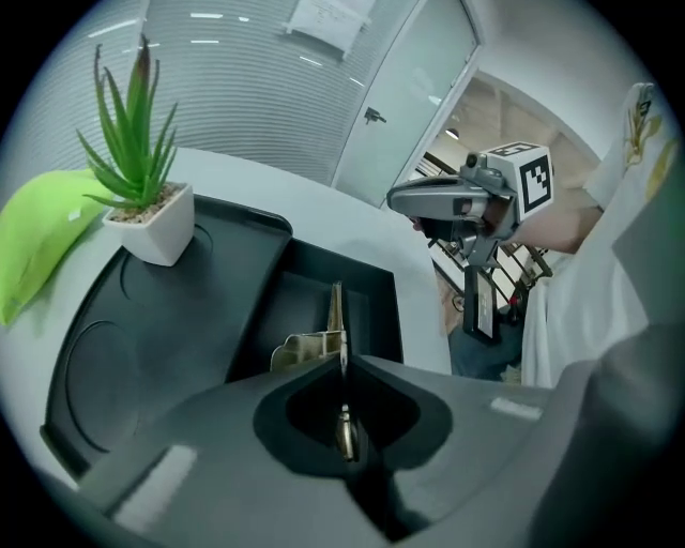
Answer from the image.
<question>What's the distance to the point at x=477, y=200 from the camera position?
[a] 0.343 meters
[b] 0.549 meters
[c] 0.215 meters
[d] 0.134 meters</question>
<answer>[d]</answer>
<question>What's the distance to the point at x=355, y=200 from the camera position?
[a] 0.382 meters
[b] 0.810 meters</question>
<answer>[a]</answer>
<question>What's the distance to the point at x=236, y=218 from the camera position?
[a] 0.201 meters
[b] 0.087 meters
[c] 0.132 meters
[d] 0.306 meters</question>
<answer>[c]</answer>
<question>What's the distance to the point at x=285, y=131 from the camera position?
[a] 0.596 meters
[b] 1.155 meters
[c] 4.328 meters
[d] 2.235 meters</question>
<answer>[a]</answer>
